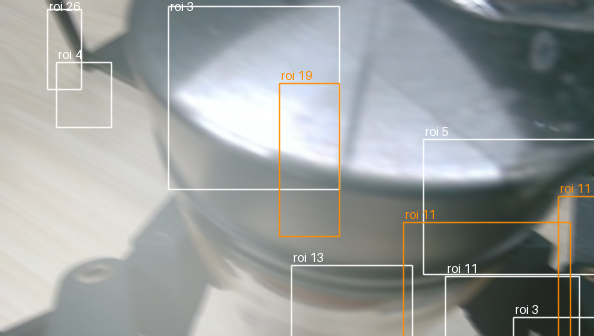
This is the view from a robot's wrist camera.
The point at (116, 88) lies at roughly 14.7 inches from the camera.
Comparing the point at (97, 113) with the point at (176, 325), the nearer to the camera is the point at (176, 325).
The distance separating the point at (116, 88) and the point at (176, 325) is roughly 14.1 inches.
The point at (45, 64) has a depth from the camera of 15.2 inches.
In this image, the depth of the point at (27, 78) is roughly 14.6 inches.
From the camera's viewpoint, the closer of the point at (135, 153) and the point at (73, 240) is the point at (73, 240).
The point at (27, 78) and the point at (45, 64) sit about 1.1 inches from each other.
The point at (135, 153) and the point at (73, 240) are 3.6 inches apart.
